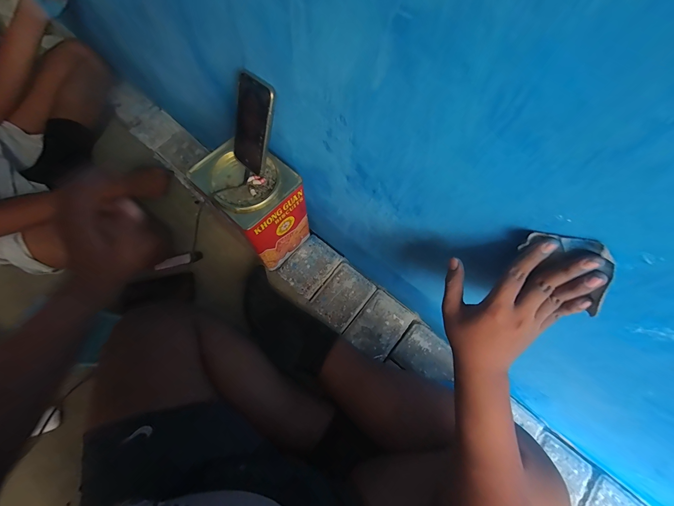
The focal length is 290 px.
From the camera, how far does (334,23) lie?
264 millimetres

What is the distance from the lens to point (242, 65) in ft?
1.359

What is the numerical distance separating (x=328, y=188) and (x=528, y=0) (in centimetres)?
36.8

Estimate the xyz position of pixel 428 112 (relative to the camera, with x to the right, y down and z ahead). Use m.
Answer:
(0.084, -0.129, 0.264)

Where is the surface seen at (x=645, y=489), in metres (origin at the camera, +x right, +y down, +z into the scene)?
(0.556, 0.427, 0.516)

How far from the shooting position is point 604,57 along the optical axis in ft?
0.525

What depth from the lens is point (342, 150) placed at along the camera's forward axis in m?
0.397

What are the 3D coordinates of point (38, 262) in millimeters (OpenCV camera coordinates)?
(-652, 21, 625)

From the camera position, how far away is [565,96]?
186mm

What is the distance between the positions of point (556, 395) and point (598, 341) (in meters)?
0.227

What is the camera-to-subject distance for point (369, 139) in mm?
351

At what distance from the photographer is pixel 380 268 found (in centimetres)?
63.0

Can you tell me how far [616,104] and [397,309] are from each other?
0.548m

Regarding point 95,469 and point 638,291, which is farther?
point 95,469

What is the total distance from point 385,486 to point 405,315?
0.328 m

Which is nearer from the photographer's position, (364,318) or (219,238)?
(364,318)

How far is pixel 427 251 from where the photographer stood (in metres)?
0.439

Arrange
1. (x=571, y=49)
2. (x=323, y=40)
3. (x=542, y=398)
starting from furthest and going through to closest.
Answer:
(x=542, y=398) > (x=323, y=40) > (x=571, y=49)

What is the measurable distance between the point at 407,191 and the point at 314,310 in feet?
1.305

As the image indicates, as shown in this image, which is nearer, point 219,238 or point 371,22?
point 371,22

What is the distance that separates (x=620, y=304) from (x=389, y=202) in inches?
10.46

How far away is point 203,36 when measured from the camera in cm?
46.7

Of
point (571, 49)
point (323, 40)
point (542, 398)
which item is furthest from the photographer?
point (542, 398)
